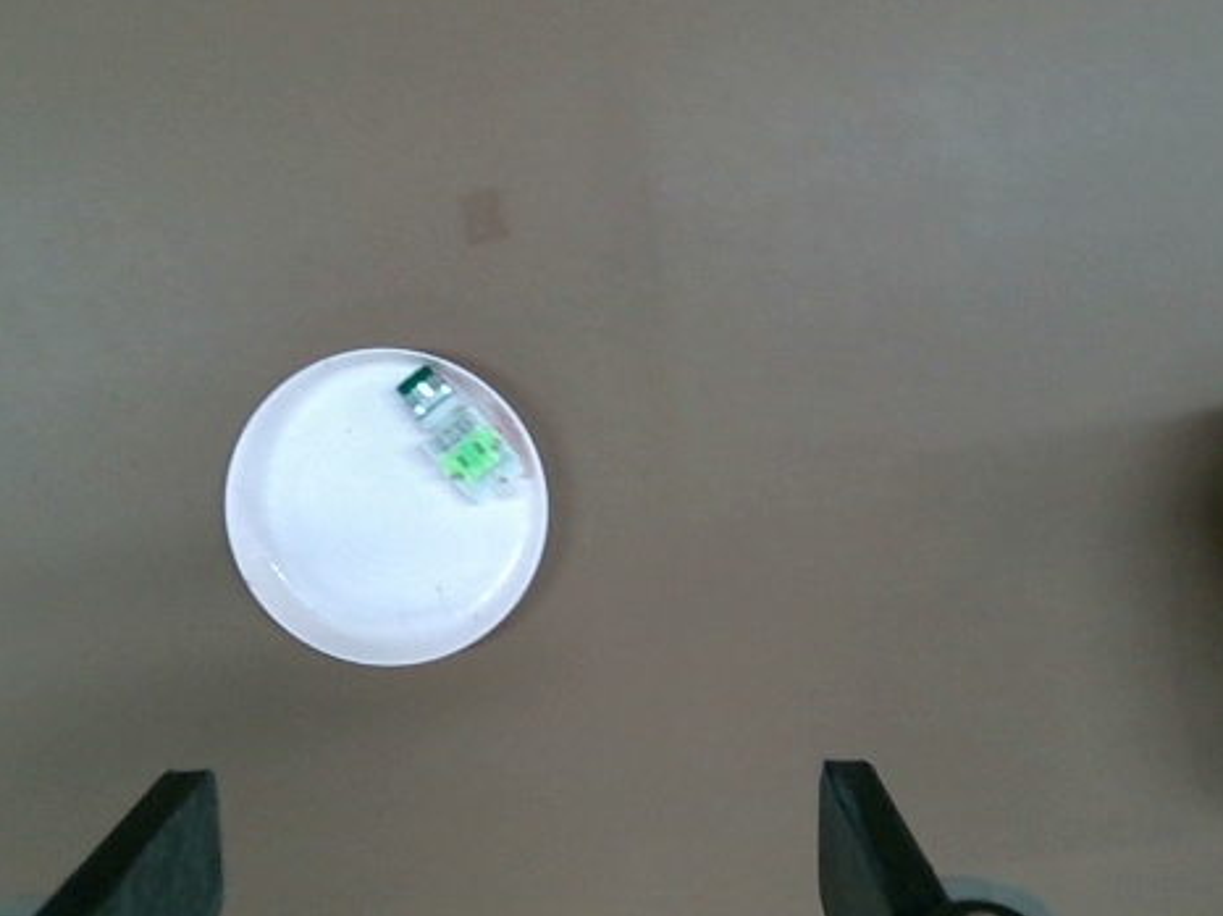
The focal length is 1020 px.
the plate width (real) (centimetres) = 18
the plate z distance from camera (centimetres) = 60
